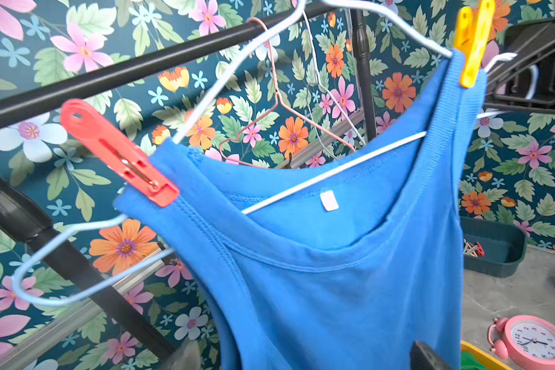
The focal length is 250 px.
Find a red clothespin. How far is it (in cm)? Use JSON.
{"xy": [116, 153], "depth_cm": 13.2}
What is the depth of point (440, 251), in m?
0.267
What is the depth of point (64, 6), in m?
0.396
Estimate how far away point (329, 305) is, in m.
0.231
